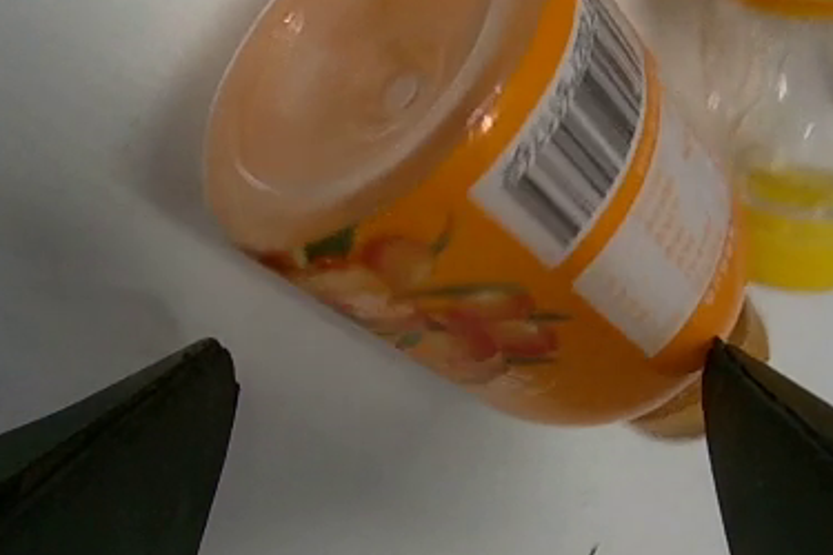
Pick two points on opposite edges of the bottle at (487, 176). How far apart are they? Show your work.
Physical span ~ 5.9 cm
Endpoints: (314, 295), (653, 64)
Span in pixels = sqrt((653 - 314)**2 + (295 - 64)**2) = 410 px
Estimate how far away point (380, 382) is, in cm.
19.1
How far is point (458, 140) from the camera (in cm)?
10.5
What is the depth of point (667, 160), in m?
0.128
